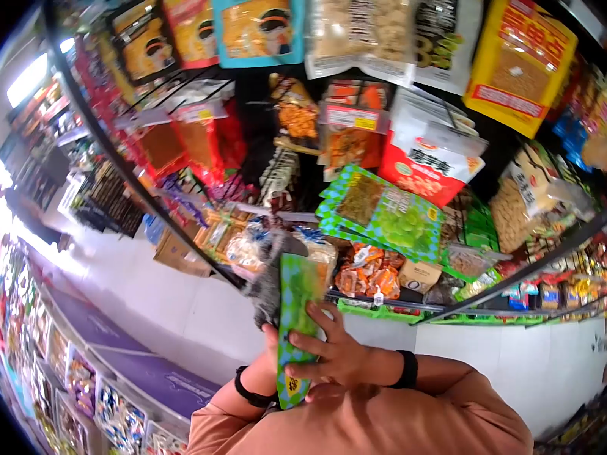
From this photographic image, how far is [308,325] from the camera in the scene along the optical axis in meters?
0.26

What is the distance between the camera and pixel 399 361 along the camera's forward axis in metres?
0.29

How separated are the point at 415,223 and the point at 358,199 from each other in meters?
0.13

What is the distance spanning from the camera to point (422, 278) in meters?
0.87

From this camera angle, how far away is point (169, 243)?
1452mm

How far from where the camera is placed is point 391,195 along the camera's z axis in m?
0.47

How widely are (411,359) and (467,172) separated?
341mm

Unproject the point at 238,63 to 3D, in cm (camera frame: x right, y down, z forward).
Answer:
(-11.5, -27.6, 31.2)

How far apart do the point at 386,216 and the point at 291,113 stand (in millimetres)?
322

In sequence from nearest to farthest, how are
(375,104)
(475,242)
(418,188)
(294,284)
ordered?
(294,284), (375,104), (418,188), (475,242)

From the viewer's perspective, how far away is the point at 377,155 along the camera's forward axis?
56.2 centimetres

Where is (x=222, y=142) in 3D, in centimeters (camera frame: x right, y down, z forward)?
(-21.8, -22.7, 56.8)

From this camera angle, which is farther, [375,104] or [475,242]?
[475,242]

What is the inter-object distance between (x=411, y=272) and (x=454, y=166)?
642mm

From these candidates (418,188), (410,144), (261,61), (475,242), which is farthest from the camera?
(475,242)

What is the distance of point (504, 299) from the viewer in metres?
0.86

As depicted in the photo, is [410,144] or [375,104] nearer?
[410,144]

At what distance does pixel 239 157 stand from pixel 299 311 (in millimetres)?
526

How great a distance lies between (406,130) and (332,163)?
0.640 ft

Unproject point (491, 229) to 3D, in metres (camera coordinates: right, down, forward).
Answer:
(0.600, 0.003, 0.570)

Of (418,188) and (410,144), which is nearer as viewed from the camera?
(410,144)

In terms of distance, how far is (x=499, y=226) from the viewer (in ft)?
1.46

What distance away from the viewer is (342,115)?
0.29 m
